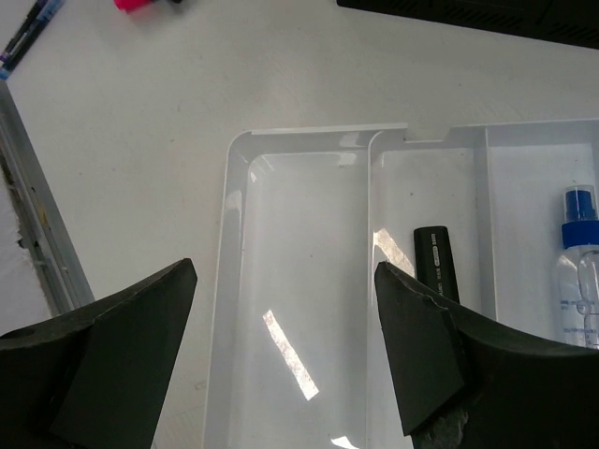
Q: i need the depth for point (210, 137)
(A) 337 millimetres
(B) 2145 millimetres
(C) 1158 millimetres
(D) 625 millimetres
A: A
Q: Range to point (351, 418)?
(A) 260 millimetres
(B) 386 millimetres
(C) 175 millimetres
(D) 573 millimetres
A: A
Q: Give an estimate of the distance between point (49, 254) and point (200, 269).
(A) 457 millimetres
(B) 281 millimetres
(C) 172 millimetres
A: C
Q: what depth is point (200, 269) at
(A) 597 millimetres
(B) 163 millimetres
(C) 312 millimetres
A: C
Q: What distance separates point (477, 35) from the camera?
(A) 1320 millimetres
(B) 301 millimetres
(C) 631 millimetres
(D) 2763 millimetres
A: B
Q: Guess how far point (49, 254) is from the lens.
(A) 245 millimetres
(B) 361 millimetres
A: B
